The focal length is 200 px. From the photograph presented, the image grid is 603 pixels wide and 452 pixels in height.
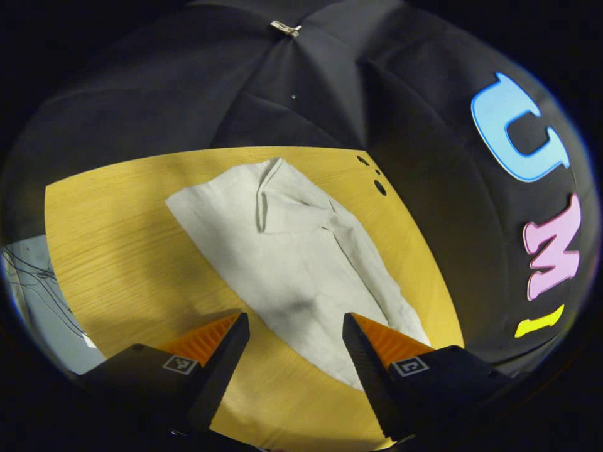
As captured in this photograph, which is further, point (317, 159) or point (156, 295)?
point (317, 159)

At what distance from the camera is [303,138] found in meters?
0.597

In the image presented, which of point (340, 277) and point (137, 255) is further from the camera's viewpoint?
point (340, 277)

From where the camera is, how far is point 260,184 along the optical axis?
0.626 ft

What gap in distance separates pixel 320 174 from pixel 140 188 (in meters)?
0.242

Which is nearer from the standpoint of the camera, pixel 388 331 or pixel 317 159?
pixel 388 331

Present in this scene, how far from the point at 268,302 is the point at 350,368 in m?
0.123

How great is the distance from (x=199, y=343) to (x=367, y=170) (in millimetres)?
517

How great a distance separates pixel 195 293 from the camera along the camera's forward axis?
11.6cm

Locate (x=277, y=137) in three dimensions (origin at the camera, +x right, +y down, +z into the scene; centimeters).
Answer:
(-7.4, -32.3, 58.2)

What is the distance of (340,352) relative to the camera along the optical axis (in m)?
0.154

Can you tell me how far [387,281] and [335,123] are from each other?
54.5 centimetres

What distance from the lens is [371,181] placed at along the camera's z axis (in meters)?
0.459

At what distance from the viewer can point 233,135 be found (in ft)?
1.756

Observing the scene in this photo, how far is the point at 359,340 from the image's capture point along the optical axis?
96mm

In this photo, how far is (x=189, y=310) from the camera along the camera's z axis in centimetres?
10.7

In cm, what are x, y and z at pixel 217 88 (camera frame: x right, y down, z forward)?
(-22.4, -42.2, 38.2)

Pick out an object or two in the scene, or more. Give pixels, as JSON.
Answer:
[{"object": "yellow wooden table", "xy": [115, 251]}]
